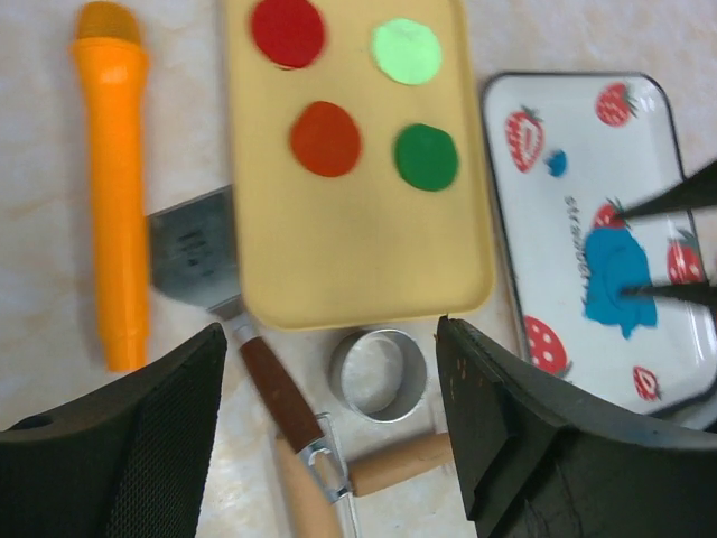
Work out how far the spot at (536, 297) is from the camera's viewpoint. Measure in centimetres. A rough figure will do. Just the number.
46
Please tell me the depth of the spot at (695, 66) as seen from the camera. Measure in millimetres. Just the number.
599
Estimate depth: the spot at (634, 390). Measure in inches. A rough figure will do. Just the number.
20
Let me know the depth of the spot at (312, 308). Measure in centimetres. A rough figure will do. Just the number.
37
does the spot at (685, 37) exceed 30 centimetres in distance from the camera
Yes.
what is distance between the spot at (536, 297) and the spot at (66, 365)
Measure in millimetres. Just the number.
387
